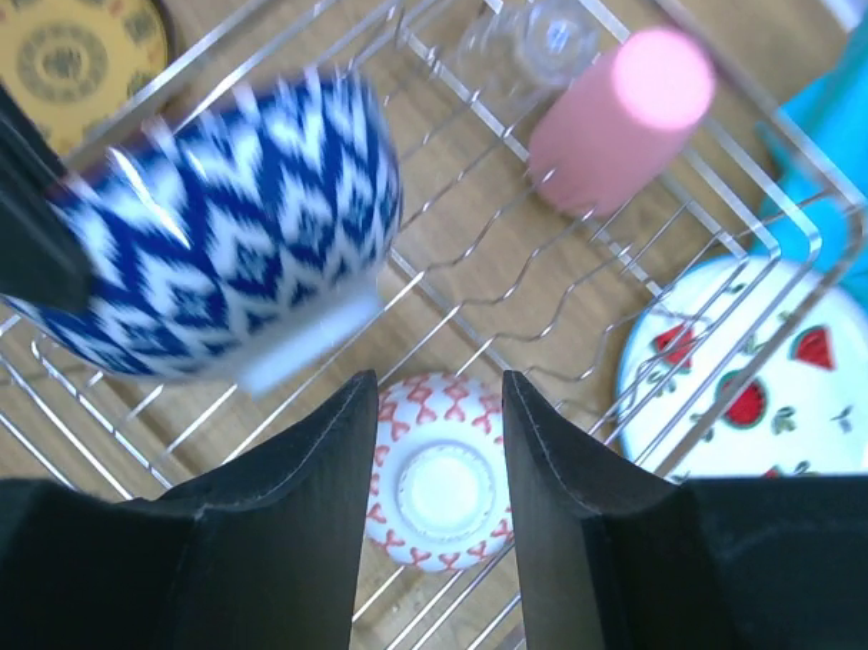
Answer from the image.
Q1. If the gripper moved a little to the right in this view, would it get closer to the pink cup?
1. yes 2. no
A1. 1. yes

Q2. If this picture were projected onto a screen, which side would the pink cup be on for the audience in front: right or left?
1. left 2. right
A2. 2. right

